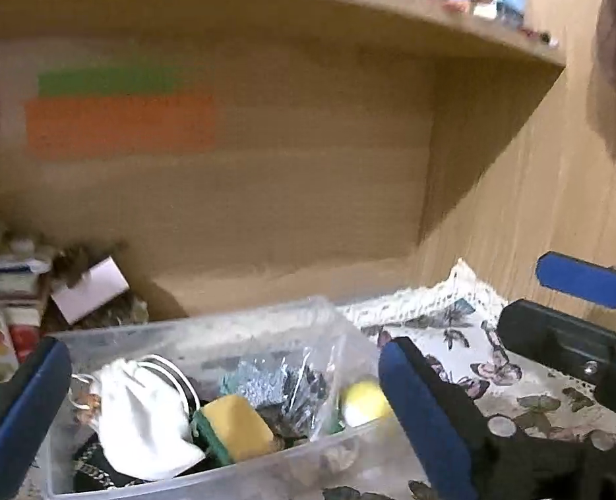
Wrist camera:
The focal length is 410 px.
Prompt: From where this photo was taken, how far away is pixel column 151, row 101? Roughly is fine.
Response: Approximately 14 in.

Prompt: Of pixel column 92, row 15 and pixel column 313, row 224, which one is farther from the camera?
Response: Pixel column 313, row 224.

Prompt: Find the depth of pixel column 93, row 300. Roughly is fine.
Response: Approximately 13 in.

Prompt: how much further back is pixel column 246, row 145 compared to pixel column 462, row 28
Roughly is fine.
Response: Approximately 7 in.

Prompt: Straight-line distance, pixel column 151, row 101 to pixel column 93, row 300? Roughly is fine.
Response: Approximately 8 in.

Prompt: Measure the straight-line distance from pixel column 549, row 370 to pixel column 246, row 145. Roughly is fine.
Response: Approximately 17 in.

